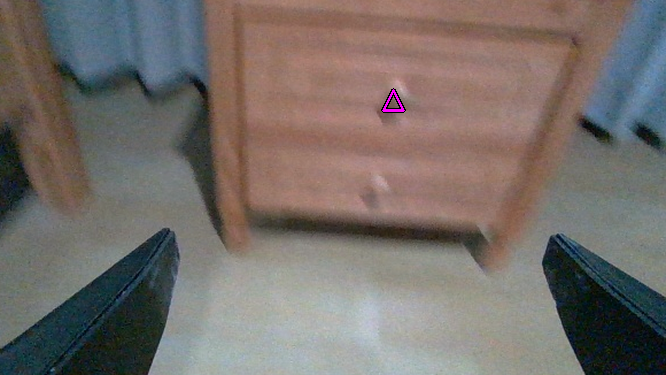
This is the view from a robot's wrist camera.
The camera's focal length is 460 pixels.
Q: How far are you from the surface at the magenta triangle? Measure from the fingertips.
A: About 44.7 cm.
